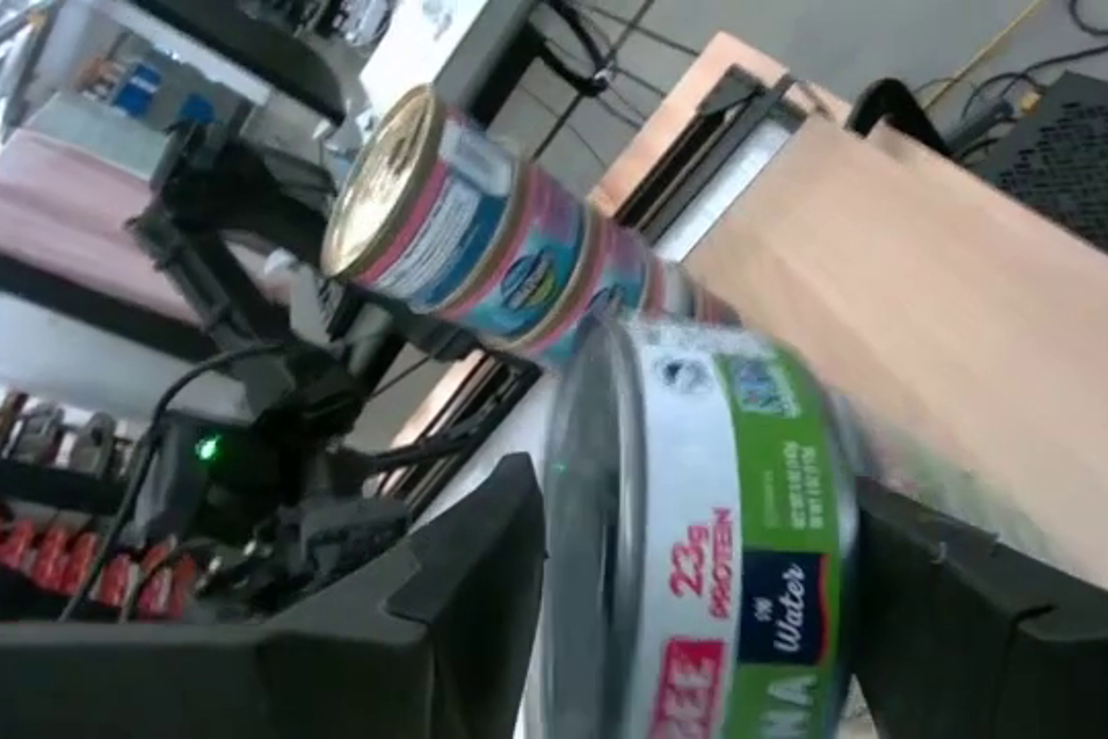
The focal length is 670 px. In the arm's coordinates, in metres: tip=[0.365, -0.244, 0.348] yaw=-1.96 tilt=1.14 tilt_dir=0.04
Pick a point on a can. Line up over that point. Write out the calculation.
Can: at (419, 212)
Going straight down, the gripper lands at: (1037, 671)
Error right in the image ≈ -0.108 m
Error up in the image ≈ 0.142 m
Image right, in the arm's axes = (cos(yaw), sin(yaw)) = (cos(-1.96), sin(-1.96)) = (-0.379, -0.925)
Image up, in the arm's axes = (-sin(yaw), cos(yaw)) = (0.925, -0.379)
Move = error right × image right + error up × image up = -0.108 × (-0.379, -0.925) + 0.142 × (0.925, -0.379) = (0.172, 0.046) m
Goal = tip + move = (0.365, -0.244) + (0.172, 0.046) = (0.537, -0.198) m
Length of the move = √(0.172² + 0.046²) = 0.178 m
Lined up to begin with (within 0.02 m)? 0.178 ≥ 0.02, so no
